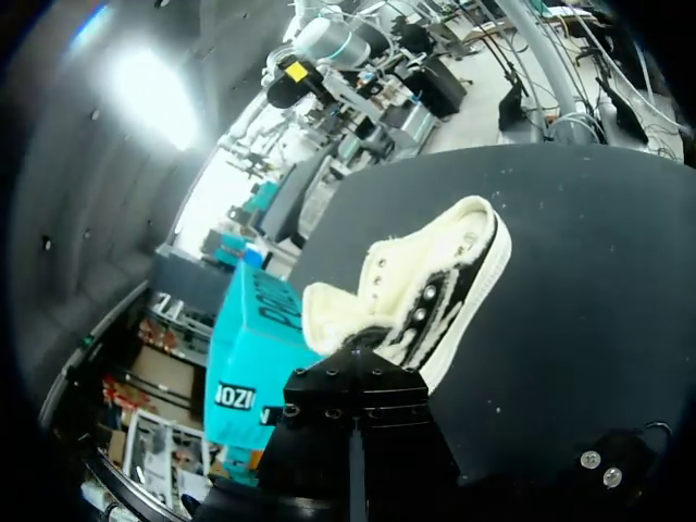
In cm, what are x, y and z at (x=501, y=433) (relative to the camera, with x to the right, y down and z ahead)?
(12.7, 14.3, 12.7)

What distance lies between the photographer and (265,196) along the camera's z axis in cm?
271.1

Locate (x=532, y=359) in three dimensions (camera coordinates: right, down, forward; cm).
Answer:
(15.3, 8.0, 14.2)

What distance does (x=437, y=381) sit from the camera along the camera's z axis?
20.3 cm

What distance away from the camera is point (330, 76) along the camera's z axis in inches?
61.22

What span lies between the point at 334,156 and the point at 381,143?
1121 millimetres

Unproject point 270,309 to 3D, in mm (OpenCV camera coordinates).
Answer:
(-148, 75, 382)

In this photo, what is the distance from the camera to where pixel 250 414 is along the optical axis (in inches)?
11.87

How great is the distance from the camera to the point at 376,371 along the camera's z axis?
0.284ft

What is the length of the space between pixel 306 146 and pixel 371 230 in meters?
4.297

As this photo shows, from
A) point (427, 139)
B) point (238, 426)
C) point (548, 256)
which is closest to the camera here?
point (548, 256)

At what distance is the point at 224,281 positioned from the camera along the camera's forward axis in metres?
1.560

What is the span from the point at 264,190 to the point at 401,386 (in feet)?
9.908

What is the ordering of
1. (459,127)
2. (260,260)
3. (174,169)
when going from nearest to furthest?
1. (260,260)
2. (459,127)
3. (174,169)

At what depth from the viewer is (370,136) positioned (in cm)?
215.3

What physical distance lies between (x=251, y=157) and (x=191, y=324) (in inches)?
120.08

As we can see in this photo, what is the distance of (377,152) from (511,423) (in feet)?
8.092

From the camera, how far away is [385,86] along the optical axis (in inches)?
77.11

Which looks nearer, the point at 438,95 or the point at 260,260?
the point at 260,260

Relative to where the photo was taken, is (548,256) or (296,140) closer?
(548,256)

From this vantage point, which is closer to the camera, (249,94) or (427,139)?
(427,139)

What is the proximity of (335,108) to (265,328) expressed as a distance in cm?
37.6

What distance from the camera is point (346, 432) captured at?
0.060m
